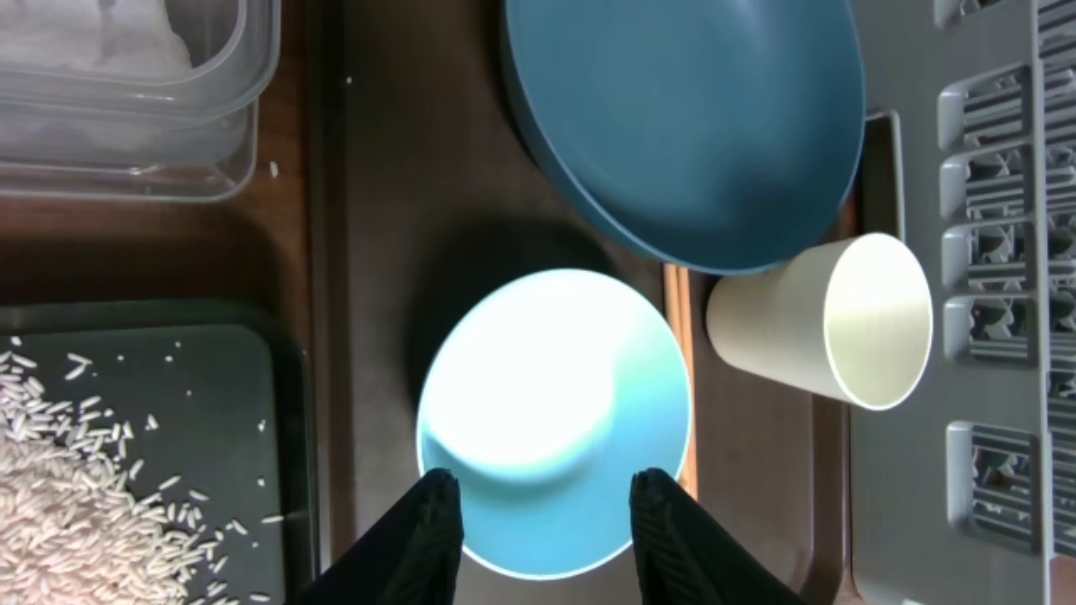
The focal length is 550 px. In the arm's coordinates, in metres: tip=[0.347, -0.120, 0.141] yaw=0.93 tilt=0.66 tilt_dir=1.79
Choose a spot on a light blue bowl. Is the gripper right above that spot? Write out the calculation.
Light blue bowl: at (555, 409)
Going straight down, the gripper lands at: (380, 393)
Error right in the picture ≈ 0.080 m
Error up in the picture ≈ -0.010 m
Picture right, in the arm's axes = (cos(yaw), sin(yaw)) = (cos(0.93), sin(0.93)) = (0.598, 0.802)
Picture up, in the arm's axes = (-sin(yaw), cos(yaw)) = (-0.802, 0.598)
Move = error right · picture right + error up · picture up = 0.080 · (0.598, 0.802) + (-0.010) · (-0.802, 0.598) = (0.056, 0.058) m
Goal = tip + move = (0.347, -0.120) + (0.056, 0.058) = (0.403, -0.062) m
Length of the move = √(0.056² + 0.058²) = 0.081 m
Lined up (within 0.02 m)? 0.081 ≥ 0.02, so no
